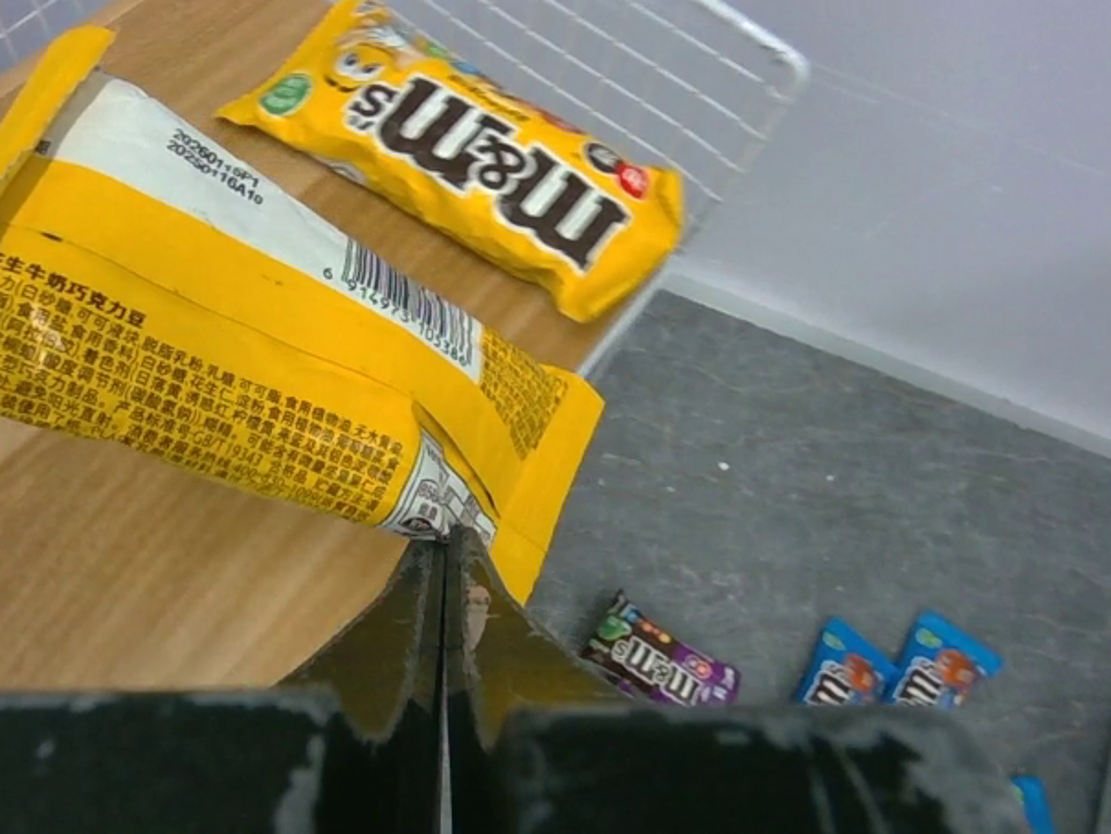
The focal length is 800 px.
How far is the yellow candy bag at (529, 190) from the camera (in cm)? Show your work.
Real size ~ 12.7 cm
Edges: (293, 55), (658, 265)
Size in pixels = sqrt((658 - 293)**2 + (265 - 55)**2) = 421 px
Depth = focal length * real size / size in pixels = 800 * 12.7 / 421 = 24.1 cm
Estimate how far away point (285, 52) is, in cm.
25.3
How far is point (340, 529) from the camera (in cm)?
19.9
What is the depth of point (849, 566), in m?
0.663
